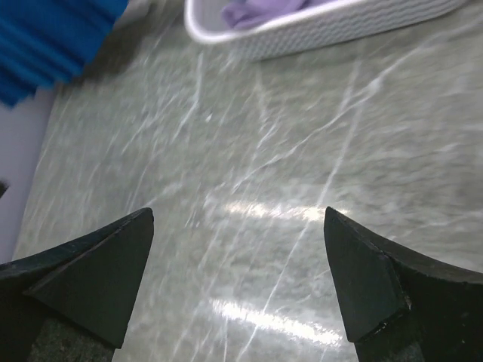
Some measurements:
Sighting down the gripper, is the white plastic lattice basket @ (339, 20) within 4.5 cm of that line? Nope.
If we only count the gripper's forward direction, how far is the cloth @ (240, 14) from the fingertips? About 26.0 cm.
Distance from the jaw tips to the white plastic lattice basket @ (339, 20) along the approach axis? About 24.5 cm.
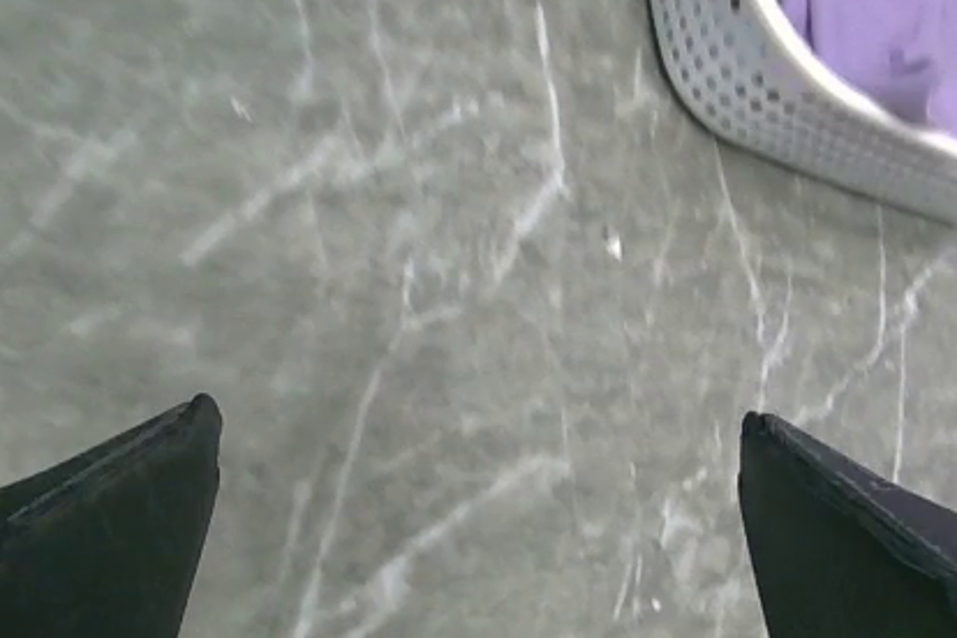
If we only count the gripper's forward direction, how far is the basket @ (750, 77) from the fingertips? About 28.2 cm.
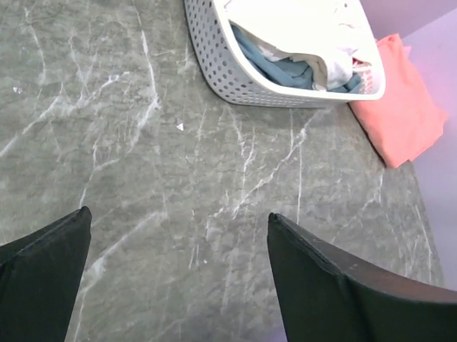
If we only count the gripper's forward direction, how far is the basket @ (230, 74) from the fingertips? About 26.8 cm.
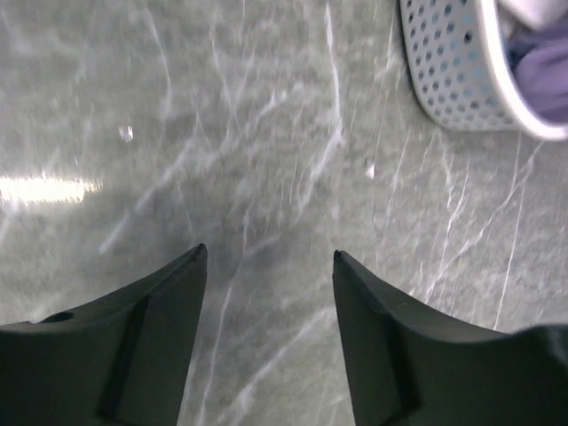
If we only count the gripper's forward direction, how far is the basket @ (464, 83) from the fingertips? About 14.5 cm.
